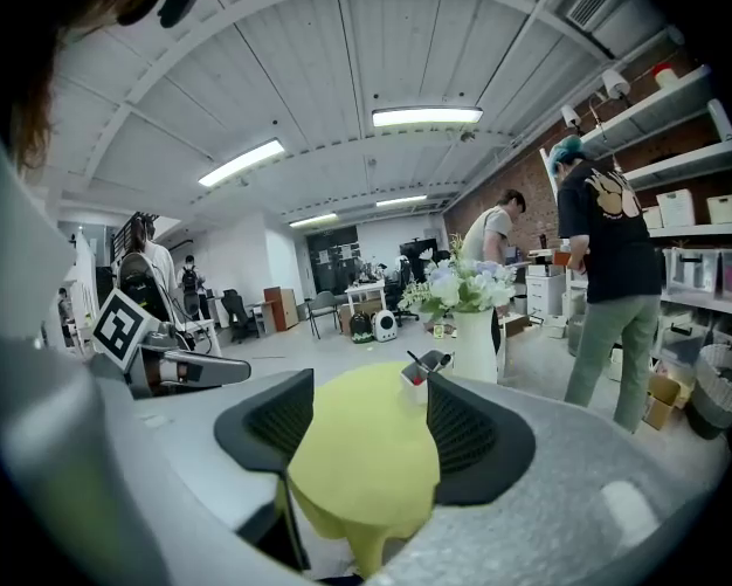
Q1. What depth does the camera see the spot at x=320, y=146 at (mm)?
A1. approx. 2027 mm

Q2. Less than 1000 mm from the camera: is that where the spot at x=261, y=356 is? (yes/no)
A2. no

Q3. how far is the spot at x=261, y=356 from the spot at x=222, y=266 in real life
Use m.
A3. approx. 2.753 m

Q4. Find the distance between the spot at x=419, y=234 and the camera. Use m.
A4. approx. 4.739 m

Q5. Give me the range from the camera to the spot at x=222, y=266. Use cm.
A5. approx. 362.1 cm

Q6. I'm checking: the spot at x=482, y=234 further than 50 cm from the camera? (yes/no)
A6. yes

